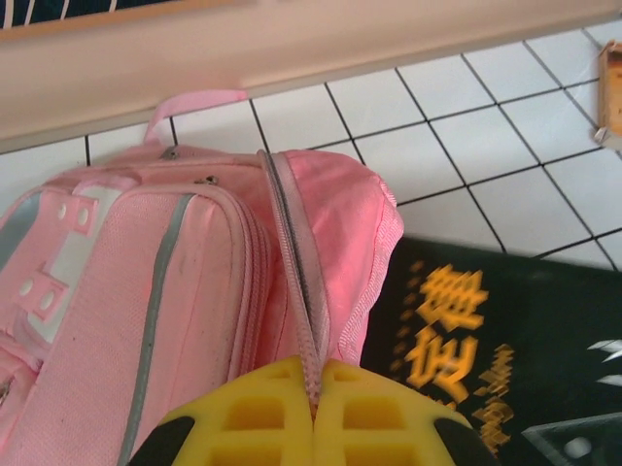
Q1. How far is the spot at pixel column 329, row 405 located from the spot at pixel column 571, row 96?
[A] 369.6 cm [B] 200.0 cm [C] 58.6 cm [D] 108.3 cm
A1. C

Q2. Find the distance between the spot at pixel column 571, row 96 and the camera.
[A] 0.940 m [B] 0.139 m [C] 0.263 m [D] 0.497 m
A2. D

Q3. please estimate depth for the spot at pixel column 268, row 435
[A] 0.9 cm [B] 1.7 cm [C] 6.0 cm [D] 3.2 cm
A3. C

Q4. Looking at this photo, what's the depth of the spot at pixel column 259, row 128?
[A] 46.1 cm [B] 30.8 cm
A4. A

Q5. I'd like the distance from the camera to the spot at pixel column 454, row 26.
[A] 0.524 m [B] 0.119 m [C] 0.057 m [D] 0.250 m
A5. A

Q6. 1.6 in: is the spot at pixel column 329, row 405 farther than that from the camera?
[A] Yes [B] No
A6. A

